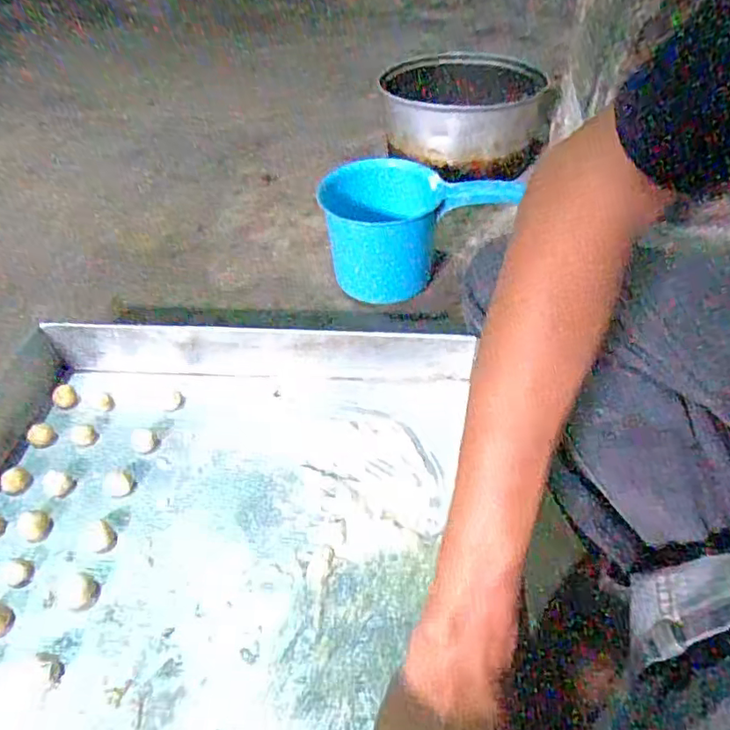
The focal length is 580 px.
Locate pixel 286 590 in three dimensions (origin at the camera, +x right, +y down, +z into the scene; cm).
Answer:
(-6.0, 17.2, 44.1)

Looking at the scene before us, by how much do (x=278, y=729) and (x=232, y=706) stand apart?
0.035m

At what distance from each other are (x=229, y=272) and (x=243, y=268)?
1.7 cm

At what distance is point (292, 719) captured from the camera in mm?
383

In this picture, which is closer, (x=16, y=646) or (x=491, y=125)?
(x=16, y=646)

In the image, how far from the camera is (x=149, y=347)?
585 mm

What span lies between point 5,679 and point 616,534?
1.449ft

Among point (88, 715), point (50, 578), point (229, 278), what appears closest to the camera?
point (88, 715)

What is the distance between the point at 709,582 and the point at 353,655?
0.238m

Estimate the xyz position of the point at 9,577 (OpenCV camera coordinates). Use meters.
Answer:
(-0.274, 0.163, 0.446)

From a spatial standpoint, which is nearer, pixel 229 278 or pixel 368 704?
pixel 368 704

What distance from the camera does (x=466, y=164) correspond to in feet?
2.620

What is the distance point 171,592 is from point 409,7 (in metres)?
0.689

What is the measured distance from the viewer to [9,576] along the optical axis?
17.59 inches

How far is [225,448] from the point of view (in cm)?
54.3

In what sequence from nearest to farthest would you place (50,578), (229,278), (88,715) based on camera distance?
(88,715)
(50,578)
(229,278)

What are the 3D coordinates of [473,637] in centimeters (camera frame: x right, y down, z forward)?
(5.5, 13.7, 29.1)

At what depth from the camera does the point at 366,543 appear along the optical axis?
46.6 cm

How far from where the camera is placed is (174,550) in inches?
18.46

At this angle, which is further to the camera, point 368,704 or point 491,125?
point 491,125

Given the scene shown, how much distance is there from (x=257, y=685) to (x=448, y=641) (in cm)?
17.5

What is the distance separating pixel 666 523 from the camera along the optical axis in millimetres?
420

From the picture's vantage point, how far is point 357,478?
1.677 feet
